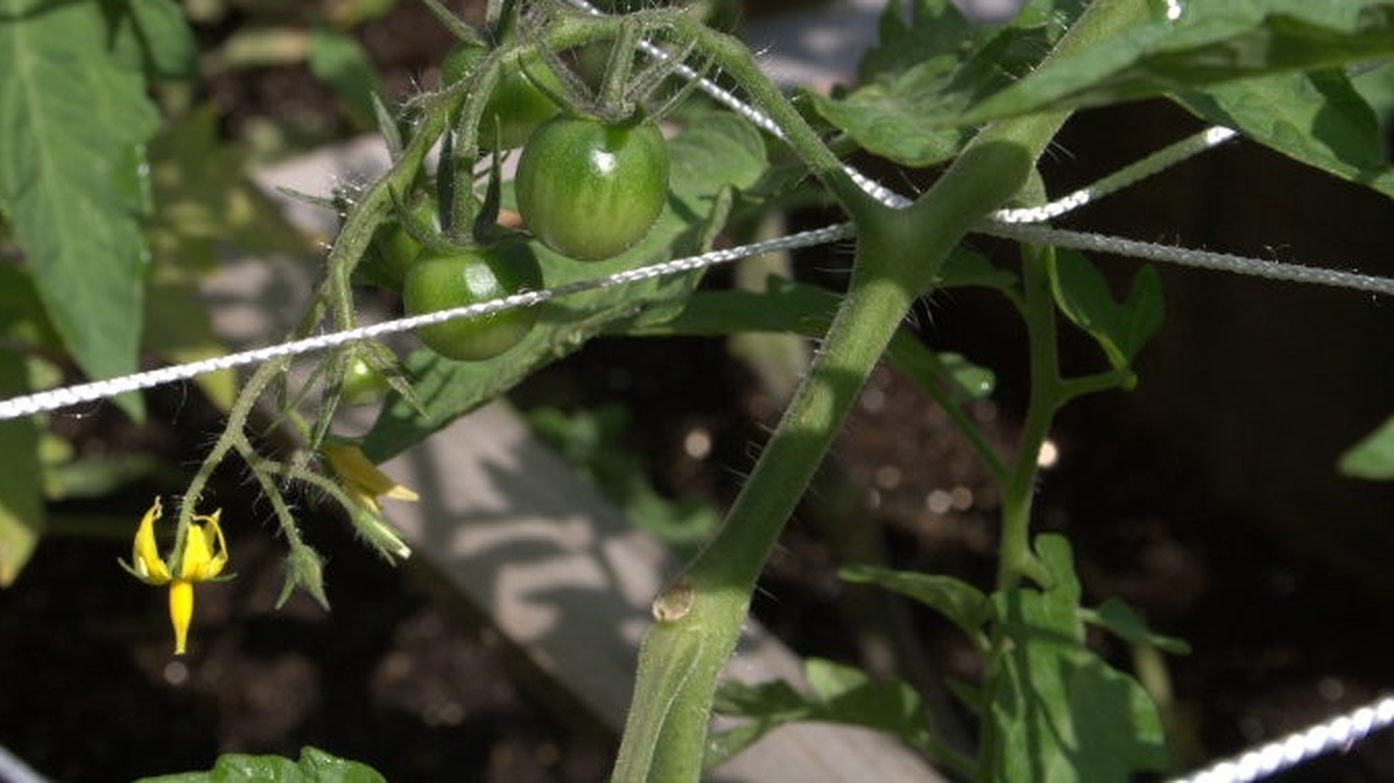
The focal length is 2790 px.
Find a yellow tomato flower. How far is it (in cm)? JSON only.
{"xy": [191, 564], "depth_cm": 41.6}
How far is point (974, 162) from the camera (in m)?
0.435
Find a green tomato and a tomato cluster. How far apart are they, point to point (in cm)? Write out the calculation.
Green tomato: pixel (591, 185), depth ≈ 40.1 cm
Tomato cluster: pixel (552, 183), depth ≈ 40.4 cm
Difference across the image ≈ 0.6 cm
Depth difference = 40.4 - 40.1 = 0.3 cm
Total distance = √(difference across the image² + depth difference²) = √(0.6² + 0.3²) = 0.7 cm
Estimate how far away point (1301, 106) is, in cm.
41.4
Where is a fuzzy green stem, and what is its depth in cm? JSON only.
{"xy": [750, 535], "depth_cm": 42.7}
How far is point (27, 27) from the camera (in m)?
0.619
